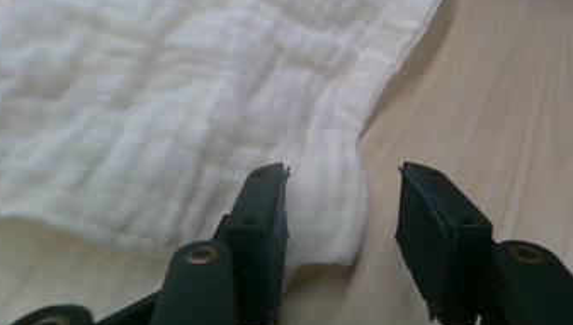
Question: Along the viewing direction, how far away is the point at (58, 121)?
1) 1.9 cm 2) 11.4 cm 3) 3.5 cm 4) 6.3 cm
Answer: 2

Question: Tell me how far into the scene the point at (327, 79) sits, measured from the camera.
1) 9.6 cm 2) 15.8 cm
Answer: 2

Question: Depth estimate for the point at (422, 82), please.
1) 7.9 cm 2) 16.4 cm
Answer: 2

